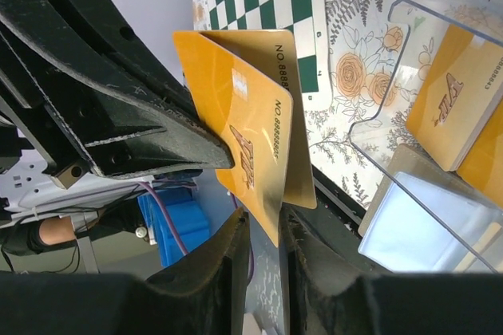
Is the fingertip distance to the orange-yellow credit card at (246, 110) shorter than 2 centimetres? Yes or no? no
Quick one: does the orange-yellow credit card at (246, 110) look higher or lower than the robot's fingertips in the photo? higher
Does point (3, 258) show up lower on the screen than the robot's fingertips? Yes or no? yes
